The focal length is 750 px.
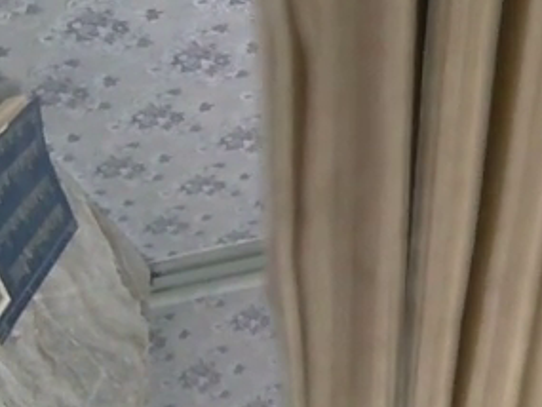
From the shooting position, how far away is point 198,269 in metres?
0.90

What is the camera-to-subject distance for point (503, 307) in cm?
4.8

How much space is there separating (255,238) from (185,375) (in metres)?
0.18

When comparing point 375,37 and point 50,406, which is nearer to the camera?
point 375,37

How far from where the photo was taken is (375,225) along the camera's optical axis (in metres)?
0.05

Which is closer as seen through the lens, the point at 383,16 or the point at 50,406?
the point at 383,16

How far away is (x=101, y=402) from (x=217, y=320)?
0.665 ft

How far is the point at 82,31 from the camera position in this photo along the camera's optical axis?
0.63 meters

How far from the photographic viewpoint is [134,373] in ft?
2.56

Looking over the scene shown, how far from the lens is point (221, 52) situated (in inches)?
25.97

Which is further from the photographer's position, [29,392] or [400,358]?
[29,392]

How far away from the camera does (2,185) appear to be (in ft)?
1.93

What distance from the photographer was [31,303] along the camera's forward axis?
625 millimetres

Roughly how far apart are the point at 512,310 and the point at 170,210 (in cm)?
79.4

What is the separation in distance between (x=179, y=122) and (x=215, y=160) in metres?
0.07

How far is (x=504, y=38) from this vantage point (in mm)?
46

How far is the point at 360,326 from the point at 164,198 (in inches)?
30.50

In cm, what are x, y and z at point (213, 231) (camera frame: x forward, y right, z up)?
(87.7, -6.3, -3.2)

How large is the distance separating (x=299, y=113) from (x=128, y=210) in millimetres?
788

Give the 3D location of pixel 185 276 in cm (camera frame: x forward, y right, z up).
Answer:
(90.3, -9.8, -8.7)

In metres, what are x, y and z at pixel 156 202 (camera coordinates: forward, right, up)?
(0.819, -0.118, 0.000)
